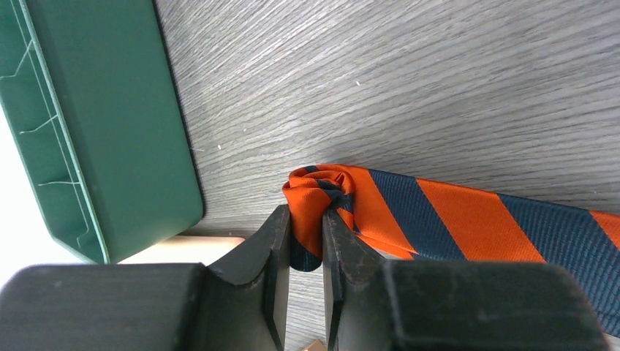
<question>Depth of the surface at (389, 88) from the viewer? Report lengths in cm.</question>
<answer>Close to 13.9 centimetres.</answer>
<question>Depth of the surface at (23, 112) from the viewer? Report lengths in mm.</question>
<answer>Approximately 338 millimetres.</answer>
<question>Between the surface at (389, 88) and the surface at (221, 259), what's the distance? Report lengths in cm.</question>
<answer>Close to 10.0 centimetres.</answer>
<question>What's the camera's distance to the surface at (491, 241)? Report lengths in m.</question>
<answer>Approximately 0.120 metres.</answer>
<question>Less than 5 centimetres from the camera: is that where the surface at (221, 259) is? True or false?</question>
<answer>False</answer>
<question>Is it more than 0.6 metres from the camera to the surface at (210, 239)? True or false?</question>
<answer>False</answer>
